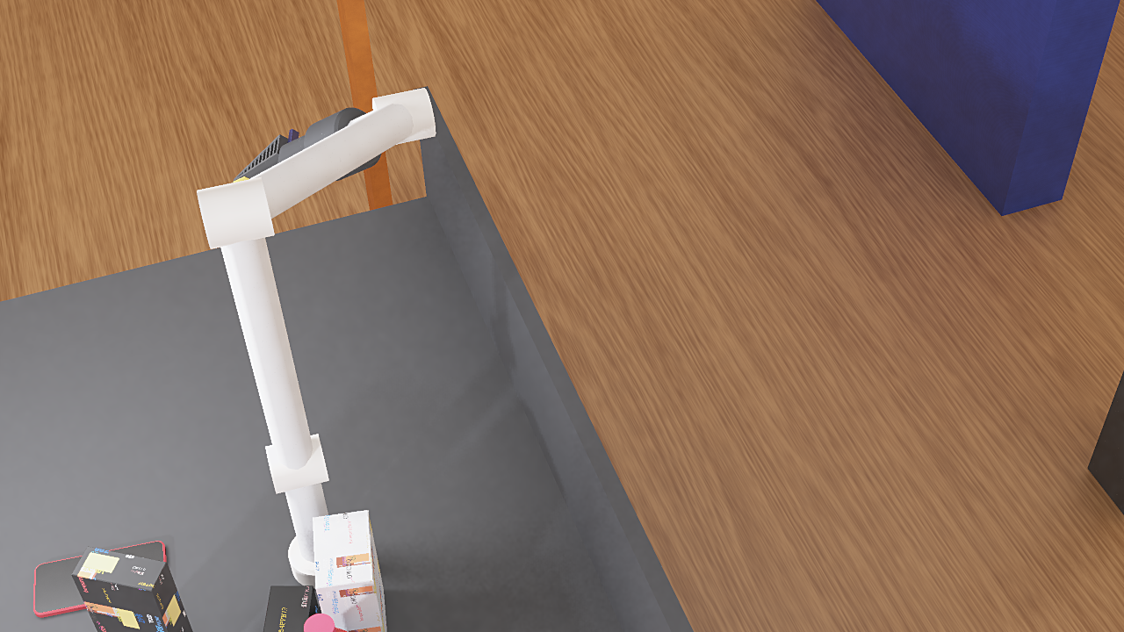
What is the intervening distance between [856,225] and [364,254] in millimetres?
1265

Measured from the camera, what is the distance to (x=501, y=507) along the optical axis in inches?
68.43

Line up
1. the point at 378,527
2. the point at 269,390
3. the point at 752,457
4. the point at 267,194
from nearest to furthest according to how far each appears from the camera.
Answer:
the point at 267,194 < the point at 269,390 < the point at 378,527 < the point at 752,457

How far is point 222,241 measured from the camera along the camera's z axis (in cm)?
126.7

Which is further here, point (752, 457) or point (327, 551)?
point (752, 457)

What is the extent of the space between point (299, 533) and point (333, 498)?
14.3 cm

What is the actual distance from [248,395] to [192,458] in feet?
0.380

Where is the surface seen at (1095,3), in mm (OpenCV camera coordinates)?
(962, -563, 2637)

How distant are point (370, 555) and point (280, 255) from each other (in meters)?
0.666

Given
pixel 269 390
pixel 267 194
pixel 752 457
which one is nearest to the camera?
pixel 267 194

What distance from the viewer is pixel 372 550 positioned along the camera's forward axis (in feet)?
5.073

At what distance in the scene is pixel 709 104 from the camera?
325.0cm

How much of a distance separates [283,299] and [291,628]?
554mm

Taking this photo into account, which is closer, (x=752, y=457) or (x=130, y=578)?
(x=130, y=578)

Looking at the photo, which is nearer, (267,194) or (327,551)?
(267,194)

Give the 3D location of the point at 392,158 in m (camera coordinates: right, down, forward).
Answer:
(-0.364, -0.339, 3.145)

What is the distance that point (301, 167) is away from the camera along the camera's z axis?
53.09 inches

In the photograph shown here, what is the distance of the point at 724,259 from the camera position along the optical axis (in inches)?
114.18

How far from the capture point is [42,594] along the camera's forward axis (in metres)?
1.658

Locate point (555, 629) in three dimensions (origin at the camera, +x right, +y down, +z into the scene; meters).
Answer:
(-0.007, 0.348, 1.619)

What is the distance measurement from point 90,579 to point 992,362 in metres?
1.772

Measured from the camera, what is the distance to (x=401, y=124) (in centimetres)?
150.8

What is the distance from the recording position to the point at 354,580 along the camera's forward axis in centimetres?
149.1
